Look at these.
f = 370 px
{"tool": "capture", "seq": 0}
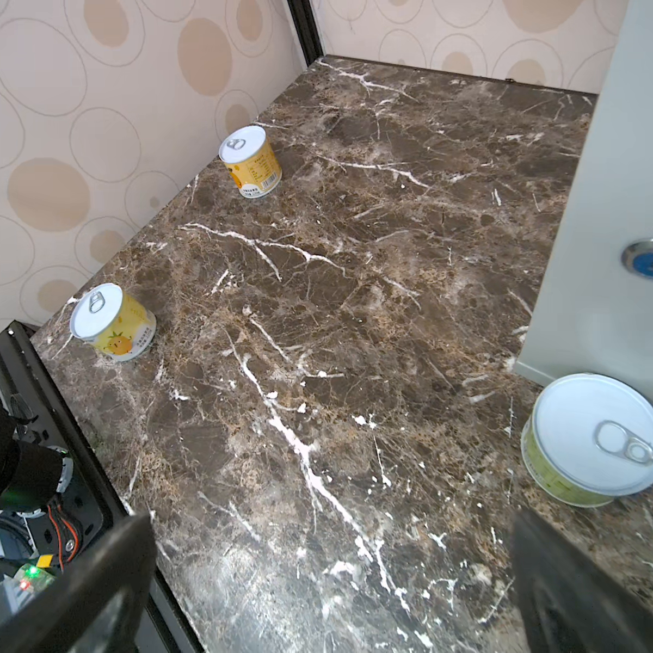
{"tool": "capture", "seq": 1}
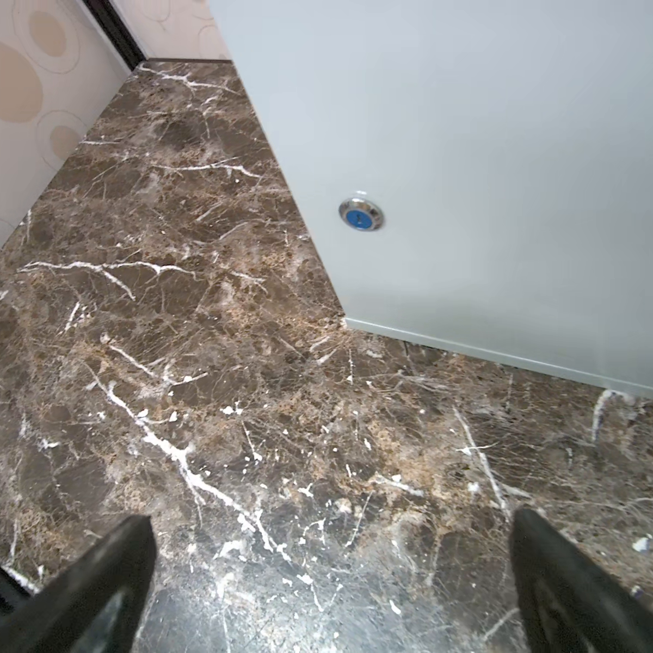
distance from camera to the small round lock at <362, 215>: 207 mm
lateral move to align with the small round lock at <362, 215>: 20 mm to the right
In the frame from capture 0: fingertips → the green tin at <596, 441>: 230 mm
